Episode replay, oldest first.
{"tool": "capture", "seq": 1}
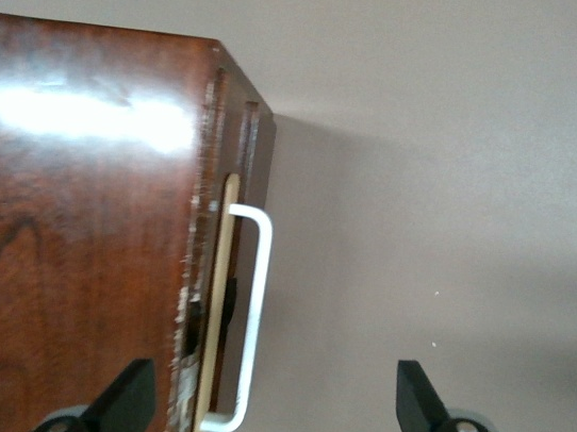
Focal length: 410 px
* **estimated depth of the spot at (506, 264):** 41.6 cm
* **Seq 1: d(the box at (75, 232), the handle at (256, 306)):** 12.3 cm
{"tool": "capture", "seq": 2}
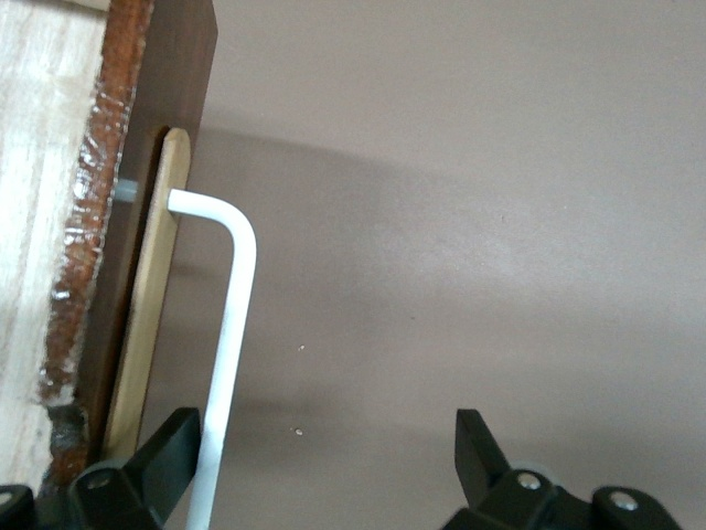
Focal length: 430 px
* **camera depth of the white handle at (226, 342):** 12.8 cm
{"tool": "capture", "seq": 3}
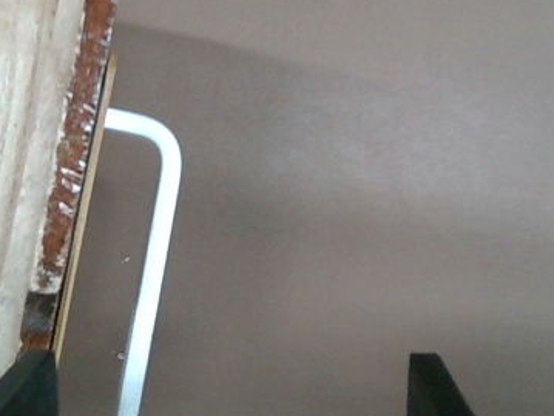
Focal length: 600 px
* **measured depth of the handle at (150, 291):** 35.1 cm
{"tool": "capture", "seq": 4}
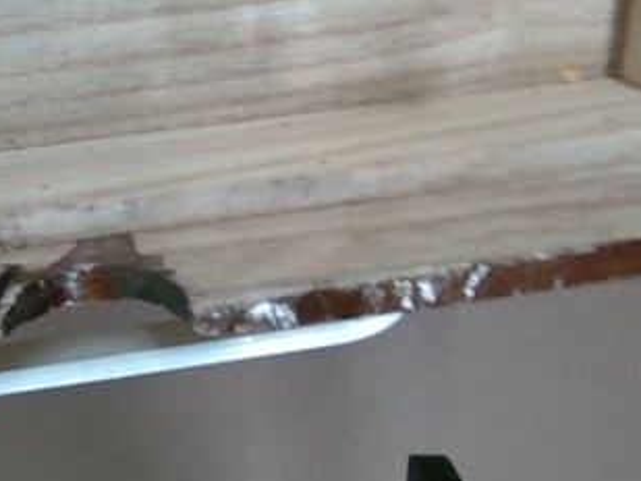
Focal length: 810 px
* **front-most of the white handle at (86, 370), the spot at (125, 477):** the white handle at (86, 370)
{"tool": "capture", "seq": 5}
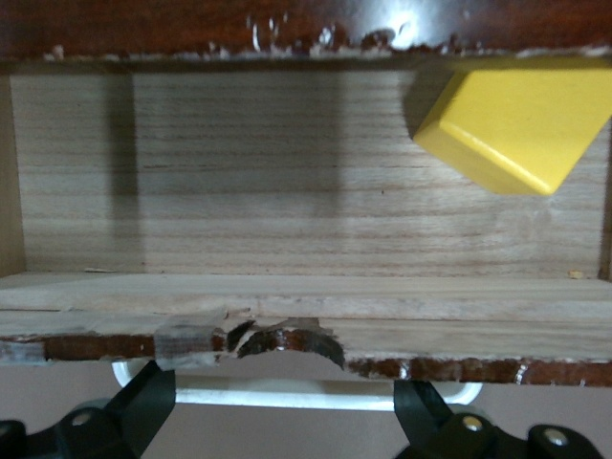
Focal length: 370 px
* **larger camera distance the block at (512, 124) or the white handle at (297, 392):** the white handle
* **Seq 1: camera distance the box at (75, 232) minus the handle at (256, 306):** -4.6 cm
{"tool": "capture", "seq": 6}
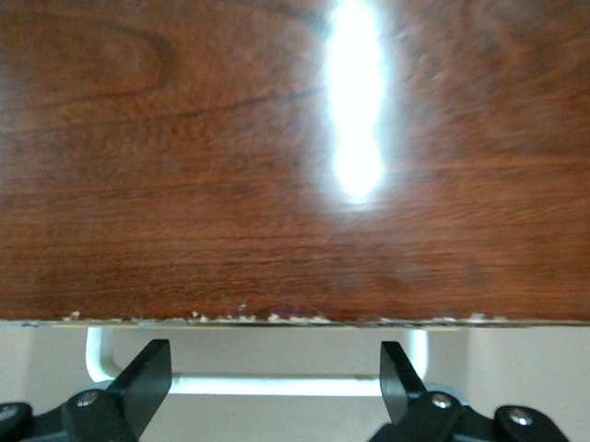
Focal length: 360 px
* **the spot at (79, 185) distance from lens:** 13.5 cm
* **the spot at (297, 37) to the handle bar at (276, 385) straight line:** 15.8 cm
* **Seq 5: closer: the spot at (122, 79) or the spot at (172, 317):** the spot at (172, 317)
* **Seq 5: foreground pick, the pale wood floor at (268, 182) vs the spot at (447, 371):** the spot at (447, 371)
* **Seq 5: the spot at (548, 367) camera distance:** 9.6 cm
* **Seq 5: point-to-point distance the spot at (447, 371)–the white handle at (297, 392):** 9.9 cm
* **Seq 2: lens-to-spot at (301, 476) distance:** 27.6 cm
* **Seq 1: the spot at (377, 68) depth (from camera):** 42.3 cm
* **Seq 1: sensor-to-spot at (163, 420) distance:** 23.9 cm
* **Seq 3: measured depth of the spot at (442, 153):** 39.0 cm
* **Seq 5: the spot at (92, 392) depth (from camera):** 25.7 cm
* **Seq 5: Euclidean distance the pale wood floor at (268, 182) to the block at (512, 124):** 10.5 cm
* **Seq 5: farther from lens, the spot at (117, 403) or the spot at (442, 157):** the spot at (442, 157)
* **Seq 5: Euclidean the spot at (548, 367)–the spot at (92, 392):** 27.8 cm
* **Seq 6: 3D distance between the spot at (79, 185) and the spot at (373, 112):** 11.7 cm
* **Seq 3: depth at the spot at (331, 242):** 37.4 cm
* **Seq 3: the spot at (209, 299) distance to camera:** 35.9 cm
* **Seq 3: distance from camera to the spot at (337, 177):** 37.5 cm
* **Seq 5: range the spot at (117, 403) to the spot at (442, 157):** 15.8 cm
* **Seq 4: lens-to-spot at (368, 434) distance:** 39.5 cm
